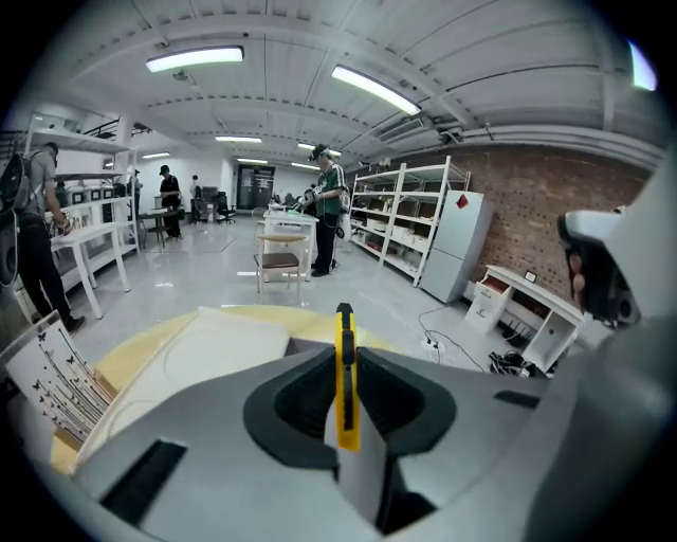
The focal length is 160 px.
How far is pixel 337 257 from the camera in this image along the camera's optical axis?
10.510 ft

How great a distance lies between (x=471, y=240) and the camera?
1704 millimetres

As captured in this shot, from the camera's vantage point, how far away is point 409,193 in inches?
100.55

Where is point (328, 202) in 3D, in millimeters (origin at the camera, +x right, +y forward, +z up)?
(-147, 1899, 864)

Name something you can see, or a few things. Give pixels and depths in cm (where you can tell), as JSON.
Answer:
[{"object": "knife", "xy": [346, 323]}, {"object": "white box", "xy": [213, 350], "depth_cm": 14.2}]

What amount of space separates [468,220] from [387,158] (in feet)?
7.77

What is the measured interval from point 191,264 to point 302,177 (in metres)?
4.50

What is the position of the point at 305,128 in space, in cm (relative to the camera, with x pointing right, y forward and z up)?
(-88.5, 320.1, 362.2)

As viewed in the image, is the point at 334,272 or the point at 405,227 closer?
the point at 334,272

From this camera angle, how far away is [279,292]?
170.2 centimetres

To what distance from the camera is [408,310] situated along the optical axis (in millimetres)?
1821

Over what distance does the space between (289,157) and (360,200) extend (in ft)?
9.97

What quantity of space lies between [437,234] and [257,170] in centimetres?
591.7

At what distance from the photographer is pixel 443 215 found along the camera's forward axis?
2.00 metres

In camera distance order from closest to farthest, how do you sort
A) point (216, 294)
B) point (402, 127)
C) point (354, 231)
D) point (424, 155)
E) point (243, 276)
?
point (216, 294)
point (243, 276)
point (402, 127)
point (424, 155)
point (354, 231)

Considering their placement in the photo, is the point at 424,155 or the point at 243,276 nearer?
the point at 243,276

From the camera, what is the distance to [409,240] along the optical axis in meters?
2.62

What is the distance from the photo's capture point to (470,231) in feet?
5.56
